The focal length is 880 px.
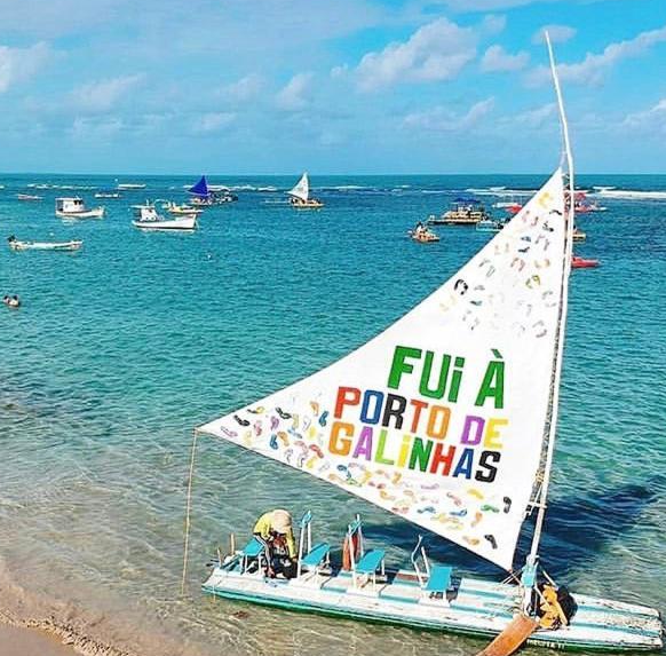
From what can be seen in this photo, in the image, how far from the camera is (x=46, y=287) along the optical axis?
59.5 metres

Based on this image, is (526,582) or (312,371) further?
(312,371)

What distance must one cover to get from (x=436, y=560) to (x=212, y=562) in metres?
5.02

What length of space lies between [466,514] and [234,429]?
467cm

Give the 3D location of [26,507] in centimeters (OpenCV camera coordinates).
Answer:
(-785, 461, 2255)

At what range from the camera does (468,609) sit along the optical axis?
53.9 feet

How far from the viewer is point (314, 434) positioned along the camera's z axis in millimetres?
16696

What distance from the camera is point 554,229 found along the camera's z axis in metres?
14.9

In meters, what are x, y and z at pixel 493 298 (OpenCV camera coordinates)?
(2.83, -0.52, 15.44)

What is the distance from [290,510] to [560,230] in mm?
11196

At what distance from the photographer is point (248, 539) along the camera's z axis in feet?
68.5

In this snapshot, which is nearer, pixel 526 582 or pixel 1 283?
pixel 526 582

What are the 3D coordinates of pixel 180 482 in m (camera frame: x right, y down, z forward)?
(-4.22, 4.27, 24.28)

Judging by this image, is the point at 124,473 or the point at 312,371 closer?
the point at 124,473

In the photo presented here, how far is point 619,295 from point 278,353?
28320 mm

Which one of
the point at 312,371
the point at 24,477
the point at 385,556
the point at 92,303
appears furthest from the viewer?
the point at 92,303

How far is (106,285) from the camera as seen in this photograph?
200 feet

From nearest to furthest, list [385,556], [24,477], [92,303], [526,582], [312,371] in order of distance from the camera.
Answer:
[526,582] → [385,556] → [24,477] → [312,371] → [92,303]

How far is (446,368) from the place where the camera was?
52.1 ft

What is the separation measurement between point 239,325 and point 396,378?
3010cm

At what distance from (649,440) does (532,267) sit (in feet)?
48.5

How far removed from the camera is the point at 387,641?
16312 millimetres

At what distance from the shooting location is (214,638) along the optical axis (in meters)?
16.6
